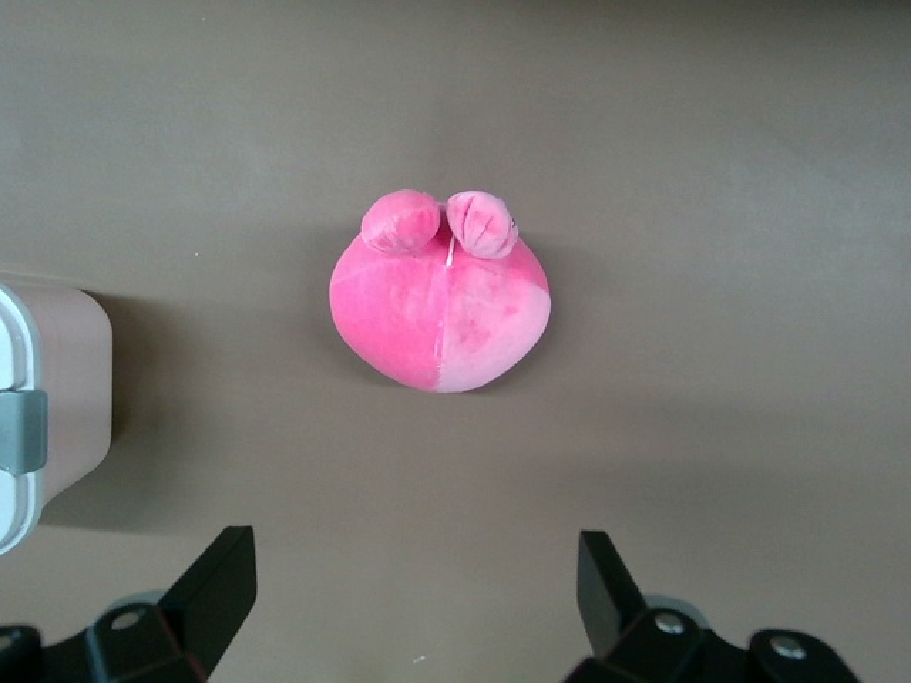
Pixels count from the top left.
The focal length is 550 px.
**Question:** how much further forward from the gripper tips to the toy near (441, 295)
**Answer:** 258 mm

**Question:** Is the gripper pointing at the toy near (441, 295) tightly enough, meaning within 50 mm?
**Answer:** nope

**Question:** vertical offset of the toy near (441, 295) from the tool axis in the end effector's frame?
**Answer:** up: 67 mm

